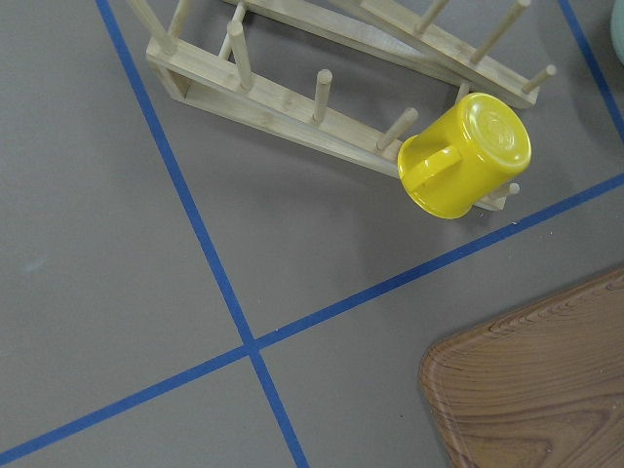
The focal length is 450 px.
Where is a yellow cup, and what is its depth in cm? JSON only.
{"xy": [475, 148], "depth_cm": 29.9}
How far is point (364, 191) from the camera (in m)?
0.413
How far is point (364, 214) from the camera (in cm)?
41.2
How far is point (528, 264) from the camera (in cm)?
41.8
